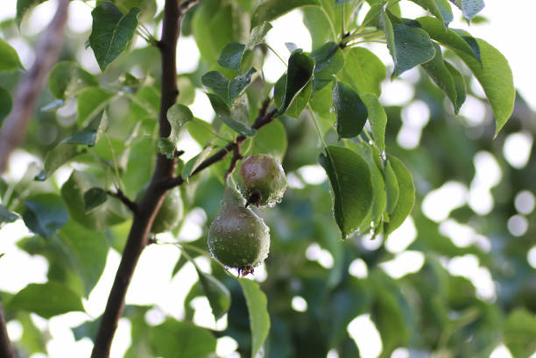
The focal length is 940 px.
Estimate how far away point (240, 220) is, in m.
0.53
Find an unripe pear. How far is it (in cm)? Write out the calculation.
Location: (238, 234)
Edges: (227, 186), (248, 273)
Size in pixels = sqrt((248 - 227)**2 + (273 - 186)**2) = 89 px
True size ~ 4.9 cm
Distance = focal length * true size / size in pixels = 940 * 4.9 / 89 = 51.8 cm
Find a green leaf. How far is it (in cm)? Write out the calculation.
Location: (493, 81)
Edges: (477, 39), (507, 120)
Size in pixels = sqrt((507 - 477)**2 + (120 - 39)**2) = 86 px
True size ~ 5.1 cm
Distance = focal length * true size / size in pixels = 940 * 5.1 / 86 = 55.7 cm
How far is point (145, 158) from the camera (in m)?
0.69
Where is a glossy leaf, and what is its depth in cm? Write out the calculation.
Location: (348, 187)
Edges: (341, 146), (356, 228)
Size in pixels = sqrt((356 - 341)**2 + (228 - 146)**2) = 83 px
True size ~ 4.6 cm
Distance = focal length * true size / size in pixels = 940 * 4.6 / 83 = 52.1 cm
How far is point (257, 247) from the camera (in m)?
0.52
